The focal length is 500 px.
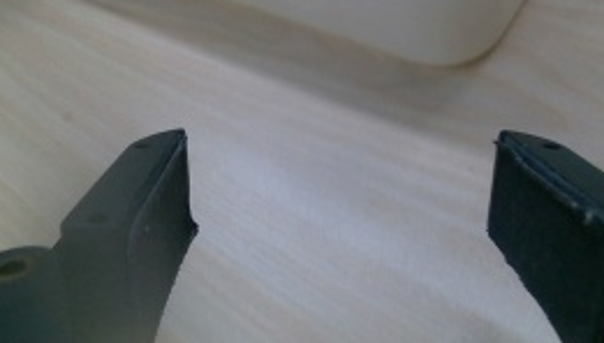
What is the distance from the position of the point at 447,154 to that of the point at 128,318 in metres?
0.136

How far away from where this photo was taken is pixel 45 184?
0.762ft

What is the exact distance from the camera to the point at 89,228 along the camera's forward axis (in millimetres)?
69

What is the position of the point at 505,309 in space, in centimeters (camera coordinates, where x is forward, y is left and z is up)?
(15.3, -6.0, -4.1)

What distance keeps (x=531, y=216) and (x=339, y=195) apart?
102 mm

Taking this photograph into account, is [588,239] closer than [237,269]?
Yes

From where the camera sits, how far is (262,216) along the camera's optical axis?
191mm

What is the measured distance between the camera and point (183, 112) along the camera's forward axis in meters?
0.229

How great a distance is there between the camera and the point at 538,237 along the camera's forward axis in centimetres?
8.6

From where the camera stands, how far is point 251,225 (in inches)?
7.50

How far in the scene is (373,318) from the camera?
16.2 cm

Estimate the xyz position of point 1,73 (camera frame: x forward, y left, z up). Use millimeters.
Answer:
(287, 177, 58)

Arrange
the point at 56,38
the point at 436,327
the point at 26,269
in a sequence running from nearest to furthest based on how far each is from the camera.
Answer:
1. the point at 26,269
2. the point at 436,327
3. the point at 56,38

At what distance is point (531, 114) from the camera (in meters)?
0.180

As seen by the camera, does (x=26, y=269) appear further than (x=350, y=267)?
No

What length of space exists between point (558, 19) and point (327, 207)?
11.8 cm

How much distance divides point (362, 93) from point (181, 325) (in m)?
0.112

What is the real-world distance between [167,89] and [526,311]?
0.582 ft

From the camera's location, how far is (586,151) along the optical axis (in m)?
0.168

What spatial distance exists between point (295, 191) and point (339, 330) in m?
0.054

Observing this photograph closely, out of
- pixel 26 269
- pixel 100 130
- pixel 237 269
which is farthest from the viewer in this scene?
pixel 100 130

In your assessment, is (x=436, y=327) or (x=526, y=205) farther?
(x=436, y=327)

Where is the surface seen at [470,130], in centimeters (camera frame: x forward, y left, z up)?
(18.4, -6.2, 1.5)
